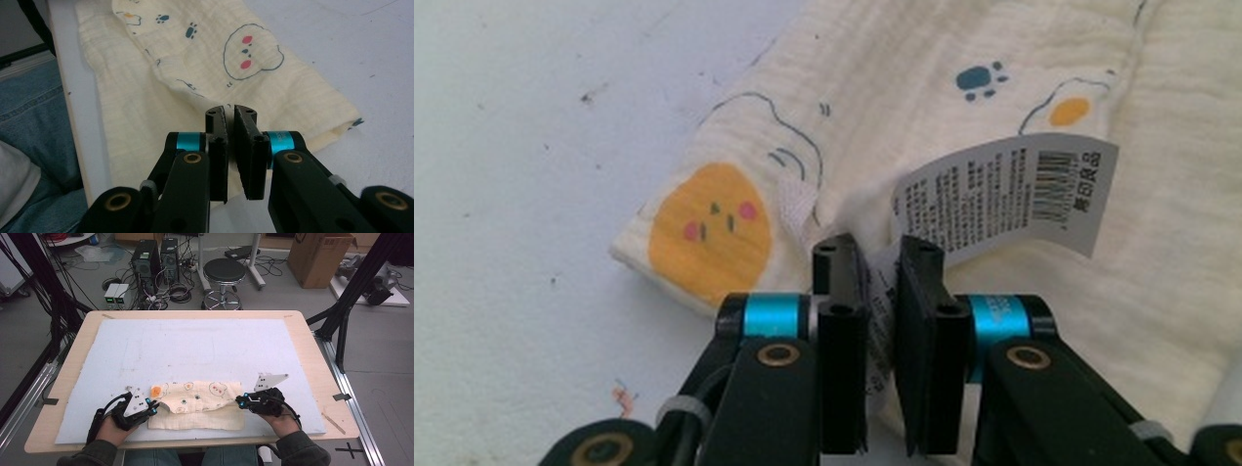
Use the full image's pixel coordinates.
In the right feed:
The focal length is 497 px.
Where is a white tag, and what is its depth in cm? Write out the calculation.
Location: (1003, 197)
Edge pixels: (893, 206), (1109, 192)
Size in the image = √((1109 − 893)² + (206 − 192)²) = 216 px
True size ≈ 4.4 cm
Depth = focal length × true size / size in the image = 497 × 4.4 / 216 = 10.1 cm
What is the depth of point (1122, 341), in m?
0.116
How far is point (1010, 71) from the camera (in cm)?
16.4
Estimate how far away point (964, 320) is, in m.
0.074
